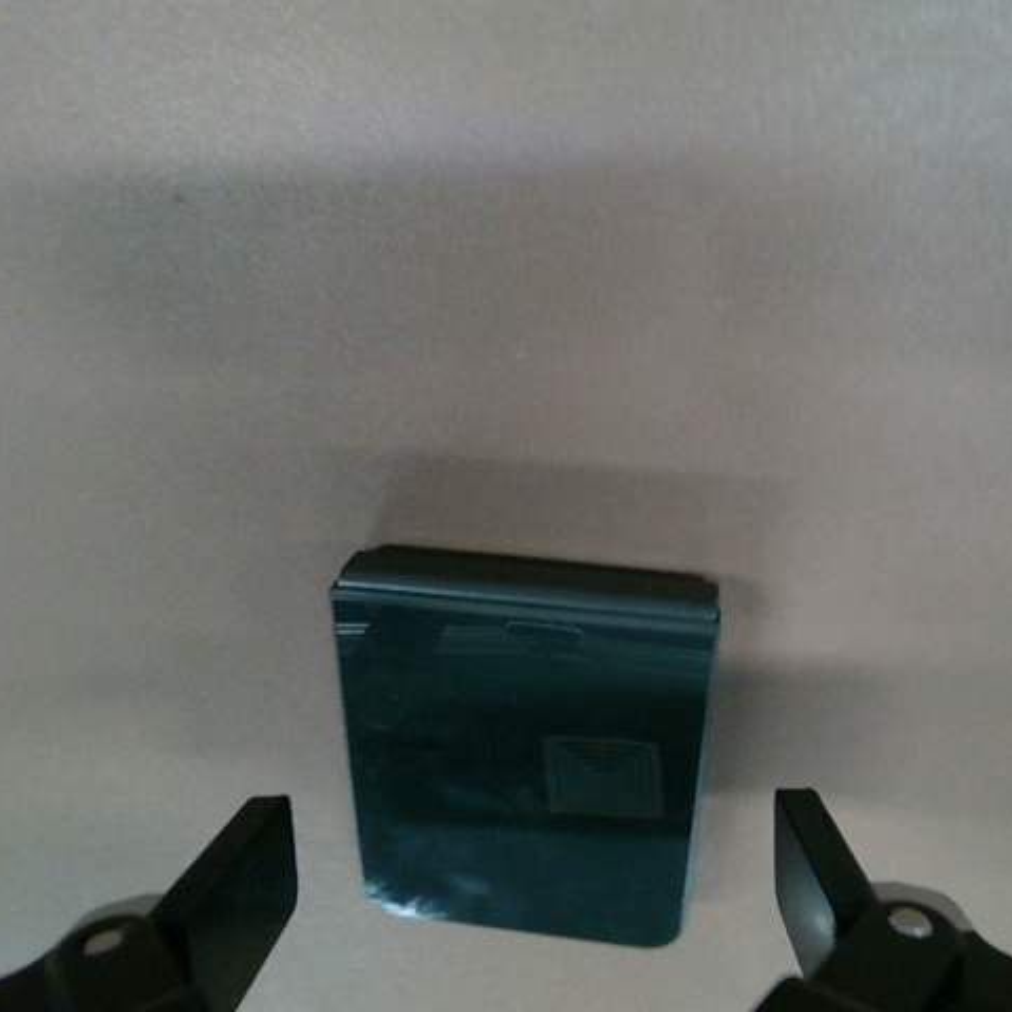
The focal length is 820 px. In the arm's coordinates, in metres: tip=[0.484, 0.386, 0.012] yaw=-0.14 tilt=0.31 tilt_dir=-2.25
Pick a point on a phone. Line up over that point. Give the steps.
Phone: pixel (530, 736)
Spot straight below the gripper: (535, 806)
Error right in the picture ≈ 0.000 m
Error up in the picture ≈ 0.020 m
Picture right, in the arm's axes = (cos(yaw), sin(yaw)) = (cos(-0.14), sin(-0.14)) = (0.990, -0.140)
Picture up, in the arm's axes = (-sin(yaw), cos(yaw)) = (0.140, 0.990)
Move = error right · picture right + error up · picture up = 0.000 · (0.990, -0.140) + 0.020 · (0.140, 0.990) = (0.003, 0.020) m
Target = tip + move = (0.484, 0.386) + (0.003, 0.020) = (0.487, 0.406) m
Distance to move = √(0.003² + 0.020²) = 0.02022 m
Already lined up (within 0.02 m)? 0.02022 ≥ 0.02, so no
